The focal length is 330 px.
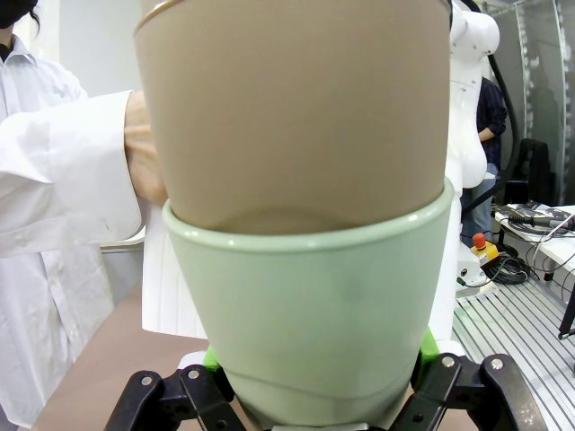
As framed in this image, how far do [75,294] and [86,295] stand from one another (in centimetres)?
3.5

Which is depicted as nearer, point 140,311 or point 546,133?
point 140,311

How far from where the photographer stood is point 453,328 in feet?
2.15

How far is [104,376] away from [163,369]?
103 millimetres

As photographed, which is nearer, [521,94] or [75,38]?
[75,38]

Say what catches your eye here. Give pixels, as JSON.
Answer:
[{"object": "mint green cup", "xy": [314, 314]}]

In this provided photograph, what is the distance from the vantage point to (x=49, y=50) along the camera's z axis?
133.9 cm

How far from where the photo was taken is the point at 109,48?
6.149ft

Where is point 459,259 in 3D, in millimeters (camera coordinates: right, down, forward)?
(456, 102, 781)

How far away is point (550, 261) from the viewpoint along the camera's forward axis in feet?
2.37

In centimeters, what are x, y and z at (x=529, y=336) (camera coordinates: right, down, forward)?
(55.2, 26.2, 56.5)

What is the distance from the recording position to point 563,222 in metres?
0.77

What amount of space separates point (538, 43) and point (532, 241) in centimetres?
278.8

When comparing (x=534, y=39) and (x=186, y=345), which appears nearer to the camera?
(x=186, y=345)

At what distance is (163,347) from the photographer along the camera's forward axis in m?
0.49

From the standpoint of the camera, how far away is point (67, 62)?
57.95 inches

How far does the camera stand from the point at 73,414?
1.093ft

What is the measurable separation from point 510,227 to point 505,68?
9.754 feet
